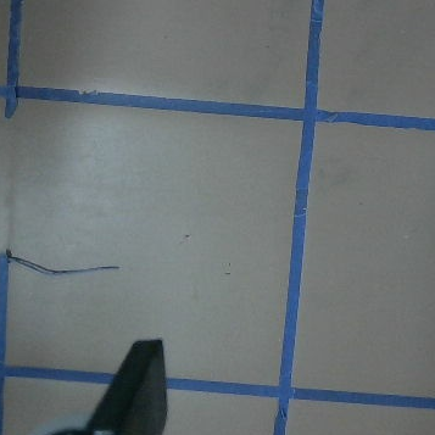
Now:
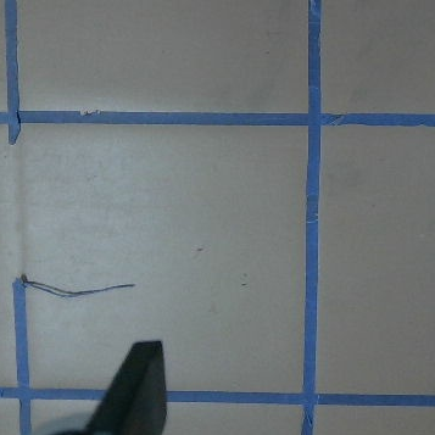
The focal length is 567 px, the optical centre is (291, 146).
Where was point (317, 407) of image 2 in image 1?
[291, 401]
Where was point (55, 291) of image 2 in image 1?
[39, 269]
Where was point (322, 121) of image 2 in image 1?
[317, 117]
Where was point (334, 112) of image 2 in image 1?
[329, 109]
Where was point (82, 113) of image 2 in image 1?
[80, 93]
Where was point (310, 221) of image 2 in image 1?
[298, 215]
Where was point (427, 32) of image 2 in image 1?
[424, 38]
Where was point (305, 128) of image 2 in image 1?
[299, 123]
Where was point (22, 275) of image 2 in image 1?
[7, 251]
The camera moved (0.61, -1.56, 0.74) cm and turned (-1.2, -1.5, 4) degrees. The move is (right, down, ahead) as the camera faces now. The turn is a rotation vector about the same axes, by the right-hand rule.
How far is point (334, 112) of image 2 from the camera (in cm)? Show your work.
Match in image 1: (329, 109)
Lens distortion: small
With the camera's turn undone = (329, 109) rotated by (1.2, 1.5, -4) degrees = (341, 94)
Disparity in y = 94 - 112 = -18 px
Pixels from centre = 94 - 146 = -52 px
Depth = (focal length × move down - pixels from centre × move ahead) / disparity = (567 × (-1.56) - (-52) × 0.74) / (-18) = (-884.52 - (-38.48)) / (-18) = -846.04 / (-18) = 47.0 cm
